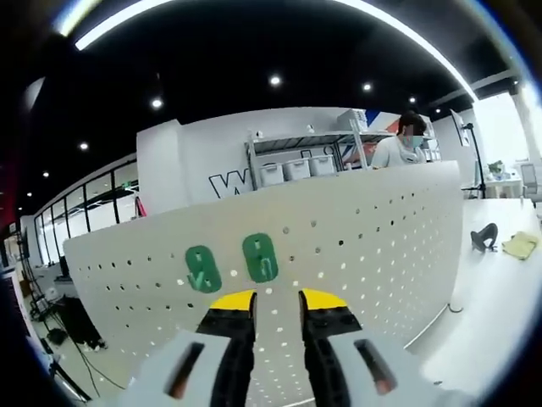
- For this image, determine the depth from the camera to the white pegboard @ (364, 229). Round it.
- 17 cm
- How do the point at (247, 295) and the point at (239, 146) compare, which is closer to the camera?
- the point at (247, 295)
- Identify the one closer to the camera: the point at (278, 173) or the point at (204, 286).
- the point at (204, 286)
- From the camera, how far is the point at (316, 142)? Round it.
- 251 cm
